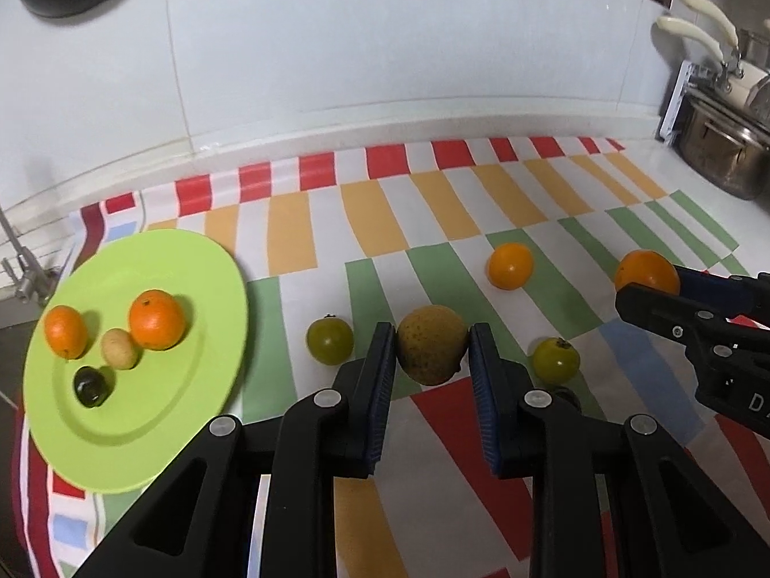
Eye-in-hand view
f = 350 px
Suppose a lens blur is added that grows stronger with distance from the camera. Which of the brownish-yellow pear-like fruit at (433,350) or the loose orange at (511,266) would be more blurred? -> the loose orange
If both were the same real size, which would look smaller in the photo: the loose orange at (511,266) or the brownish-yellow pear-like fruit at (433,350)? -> the loose orange
